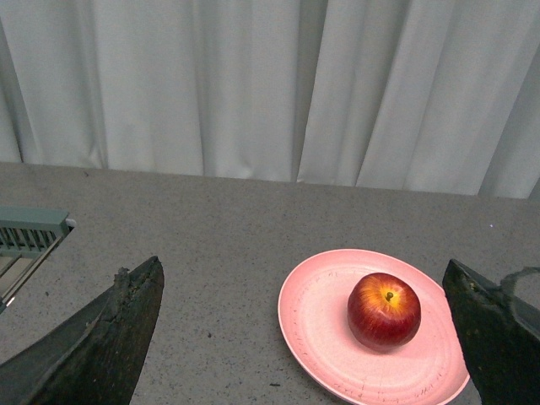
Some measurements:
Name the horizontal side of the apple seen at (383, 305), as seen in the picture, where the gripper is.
Left.
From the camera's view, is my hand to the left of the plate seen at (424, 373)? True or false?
True.
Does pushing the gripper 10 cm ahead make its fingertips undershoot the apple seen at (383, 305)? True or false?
True.
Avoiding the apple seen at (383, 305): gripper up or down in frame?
Up.
